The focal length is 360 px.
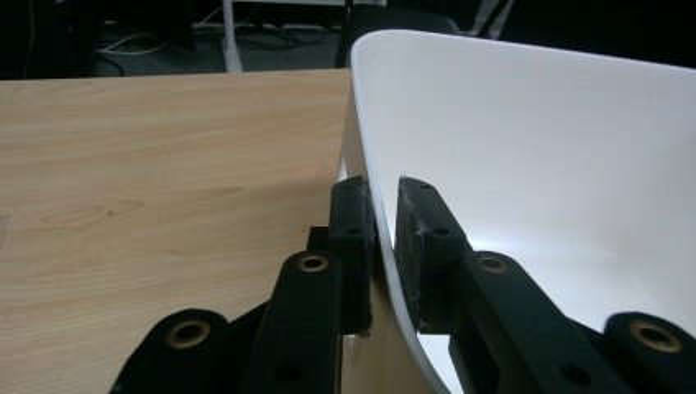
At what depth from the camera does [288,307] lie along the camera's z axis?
6.1 cm

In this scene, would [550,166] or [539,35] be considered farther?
[539,35]

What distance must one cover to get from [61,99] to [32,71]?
0.996 meters

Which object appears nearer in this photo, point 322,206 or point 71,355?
point 71,355

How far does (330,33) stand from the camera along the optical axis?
209.1 cm

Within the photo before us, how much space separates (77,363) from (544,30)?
143.3cm

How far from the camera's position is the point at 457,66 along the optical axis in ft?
0.679

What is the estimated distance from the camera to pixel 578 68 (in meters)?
0.214

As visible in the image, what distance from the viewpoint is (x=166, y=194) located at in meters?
0.273

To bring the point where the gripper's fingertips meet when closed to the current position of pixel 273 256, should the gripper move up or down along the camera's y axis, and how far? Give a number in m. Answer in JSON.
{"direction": "down", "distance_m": 0.033}

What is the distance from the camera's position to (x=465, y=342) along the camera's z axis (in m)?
0.072

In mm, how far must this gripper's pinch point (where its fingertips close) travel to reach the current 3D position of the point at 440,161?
140

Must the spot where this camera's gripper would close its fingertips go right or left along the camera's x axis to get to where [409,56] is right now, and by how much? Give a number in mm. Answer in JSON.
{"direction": "right", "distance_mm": 25}

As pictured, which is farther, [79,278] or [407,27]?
[407,27]

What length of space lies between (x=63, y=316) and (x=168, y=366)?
20.2cm

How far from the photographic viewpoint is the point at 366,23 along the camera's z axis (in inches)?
42.66

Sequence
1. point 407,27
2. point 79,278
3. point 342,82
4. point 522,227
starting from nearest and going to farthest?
point 79,278 → point 522,227 → point 342,82 → point 407,27

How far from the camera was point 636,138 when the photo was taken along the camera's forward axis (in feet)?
0.788

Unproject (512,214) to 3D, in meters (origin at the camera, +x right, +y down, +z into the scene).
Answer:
(0.123, 0.012, 0.265)

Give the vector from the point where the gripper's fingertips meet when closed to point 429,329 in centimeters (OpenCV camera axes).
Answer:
(0.9, 2.3, -3.2)

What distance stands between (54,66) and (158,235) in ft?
4.154

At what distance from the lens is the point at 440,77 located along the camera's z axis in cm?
21.0

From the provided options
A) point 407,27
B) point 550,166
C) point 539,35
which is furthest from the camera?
point 539,35

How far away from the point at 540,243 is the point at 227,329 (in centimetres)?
27.4

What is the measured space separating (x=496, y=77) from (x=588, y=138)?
0.086m

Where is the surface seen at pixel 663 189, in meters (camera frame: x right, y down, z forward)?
(0.221, -0.006, 0.248)

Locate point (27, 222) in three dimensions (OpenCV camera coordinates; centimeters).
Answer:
(-21.6, 1.7, 23.8)
